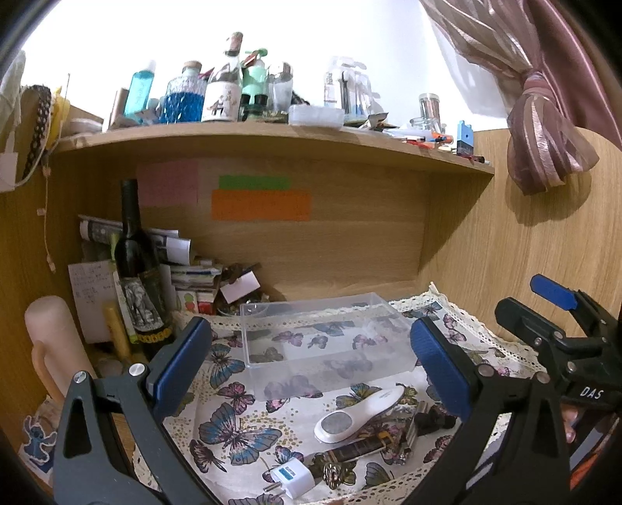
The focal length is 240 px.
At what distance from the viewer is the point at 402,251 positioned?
0.60 metres

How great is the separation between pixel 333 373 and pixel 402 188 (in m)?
0.46

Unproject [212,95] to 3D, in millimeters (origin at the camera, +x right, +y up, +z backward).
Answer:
(-128, 202, -242)

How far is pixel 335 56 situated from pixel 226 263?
0.52 m

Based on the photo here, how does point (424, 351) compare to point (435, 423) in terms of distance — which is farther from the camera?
point (435, 423)

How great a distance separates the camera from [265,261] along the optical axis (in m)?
0.51

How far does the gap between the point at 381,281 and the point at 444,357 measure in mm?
552

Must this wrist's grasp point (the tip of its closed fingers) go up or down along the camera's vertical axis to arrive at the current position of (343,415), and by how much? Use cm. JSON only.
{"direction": "down", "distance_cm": 15.2}

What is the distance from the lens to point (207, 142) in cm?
27.5

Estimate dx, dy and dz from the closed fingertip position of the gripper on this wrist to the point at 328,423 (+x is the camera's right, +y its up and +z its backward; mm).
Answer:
(20, -155, -80)

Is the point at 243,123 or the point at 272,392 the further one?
the point at 272,392

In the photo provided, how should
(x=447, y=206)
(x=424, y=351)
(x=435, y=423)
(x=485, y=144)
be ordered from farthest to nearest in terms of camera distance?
(x=447, y=206), (x=485, y=144), (x=435, y=423), (x=424, y=351)

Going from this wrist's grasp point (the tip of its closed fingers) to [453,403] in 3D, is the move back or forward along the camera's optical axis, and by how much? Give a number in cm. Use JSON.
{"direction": "back", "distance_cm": 7.0}

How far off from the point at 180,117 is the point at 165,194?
0.742ft

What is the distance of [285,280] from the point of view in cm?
53.6

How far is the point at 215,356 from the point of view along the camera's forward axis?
13.26 inches

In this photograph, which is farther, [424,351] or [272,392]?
[272,392]

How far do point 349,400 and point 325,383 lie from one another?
1.68 inches

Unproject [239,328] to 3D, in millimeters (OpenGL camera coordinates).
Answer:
(-131, -143, -408)

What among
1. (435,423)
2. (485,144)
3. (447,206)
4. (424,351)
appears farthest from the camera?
(447,206)

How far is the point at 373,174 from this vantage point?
0.53 meters

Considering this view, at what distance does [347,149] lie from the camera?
326 millimetres

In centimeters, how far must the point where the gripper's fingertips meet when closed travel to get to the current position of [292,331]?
33.9

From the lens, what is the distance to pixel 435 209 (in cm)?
55.0

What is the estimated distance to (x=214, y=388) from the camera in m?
0.28

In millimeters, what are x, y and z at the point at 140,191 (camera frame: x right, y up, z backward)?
(-357, 125, -395)

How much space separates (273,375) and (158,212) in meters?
0.39
